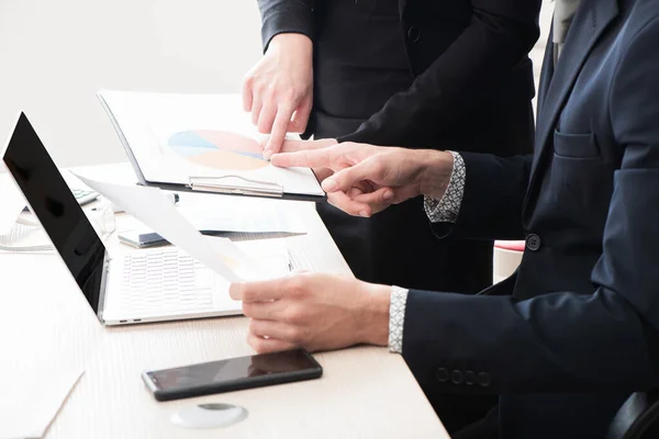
**Question:** The length of the clipboard clip is what?
**Answer:** 0.10 m

**Question:** Sanity check: how long is the document with chart really?
**Answer:** 0.29 m

**Question:** Estimate the distance that separates the laptop keyboard @ x=165, y=282 and the clipboard @ x=209, y=180.
**Answer:** 0.12 m

**Question:** What's the biggest dimension of the black smartphone @ x=232, y=375?
**Answer:** 0.16 m

**Question:** Figure out whether the black smartphone @ x=232, y=375 or the clipboard is nearer the camera.
**Answer:** The black smartphone

